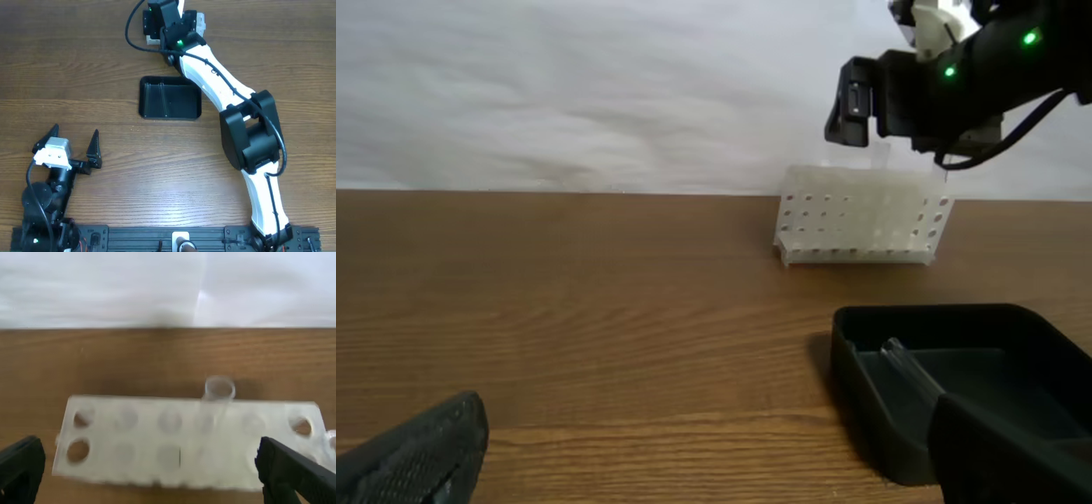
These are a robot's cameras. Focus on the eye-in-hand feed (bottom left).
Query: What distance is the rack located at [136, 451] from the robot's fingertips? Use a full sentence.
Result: The gap between the jaw tips and the rack located at [136, 451] is about 2 inches.
